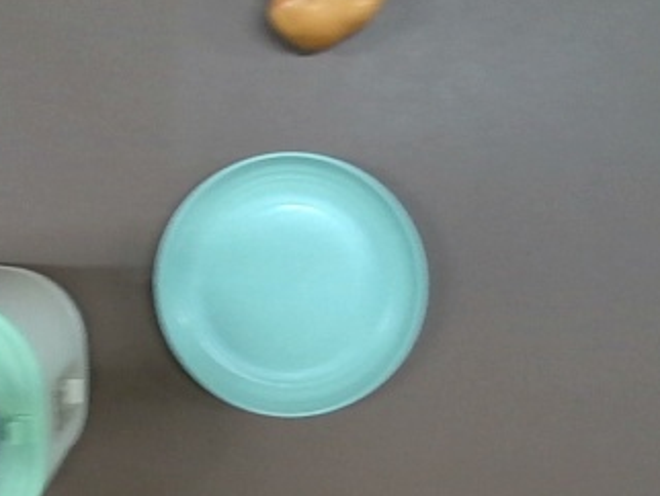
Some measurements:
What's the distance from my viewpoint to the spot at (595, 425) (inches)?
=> 25.1 inches
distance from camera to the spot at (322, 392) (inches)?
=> 23.8 inches
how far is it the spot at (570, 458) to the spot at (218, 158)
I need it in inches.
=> 14.4 inches
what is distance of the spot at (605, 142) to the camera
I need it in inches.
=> 24.0 inches
